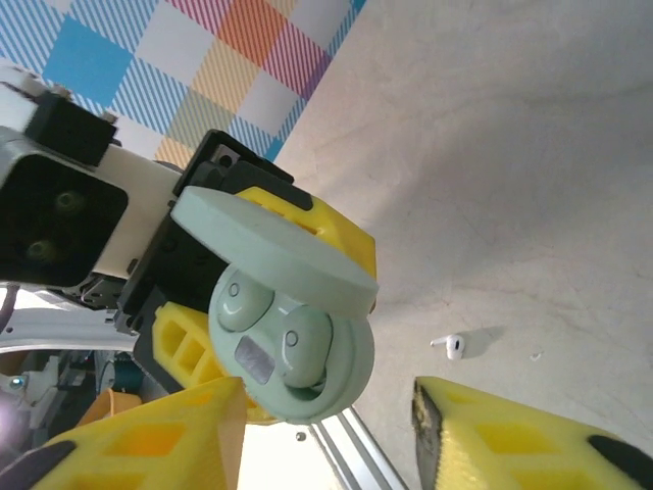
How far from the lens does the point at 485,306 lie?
0.355 metres

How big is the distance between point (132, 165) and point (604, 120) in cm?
35.9

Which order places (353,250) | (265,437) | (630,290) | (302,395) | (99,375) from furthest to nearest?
1. (99,375)
2. (265,437)
3. (630,290)
4. (353,250)
5. (302,395)

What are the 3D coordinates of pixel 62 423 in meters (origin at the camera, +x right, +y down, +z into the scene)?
(-0.800, 0.546, 1.226)

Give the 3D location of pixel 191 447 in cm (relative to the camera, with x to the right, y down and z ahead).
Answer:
(-2.0, 3.1, 6.2)

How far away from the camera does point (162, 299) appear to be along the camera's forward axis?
0.149 metres

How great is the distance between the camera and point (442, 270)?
396mm

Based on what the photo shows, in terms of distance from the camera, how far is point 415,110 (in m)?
0.485

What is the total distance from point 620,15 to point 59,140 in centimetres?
43.7

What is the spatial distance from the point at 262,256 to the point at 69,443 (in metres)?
0.046

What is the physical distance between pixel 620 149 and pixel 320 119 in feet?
1.353

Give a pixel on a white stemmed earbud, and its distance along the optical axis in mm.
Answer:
[450,345], 355 mm

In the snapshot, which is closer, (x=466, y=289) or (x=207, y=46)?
(x=466, y=289)

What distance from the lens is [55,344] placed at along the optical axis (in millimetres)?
387

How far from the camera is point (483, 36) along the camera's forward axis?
44.5cm

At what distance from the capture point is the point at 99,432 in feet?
0.216

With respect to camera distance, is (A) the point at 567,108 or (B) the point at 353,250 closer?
(B) the point at 353,250

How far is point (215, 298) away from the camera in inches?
5.16
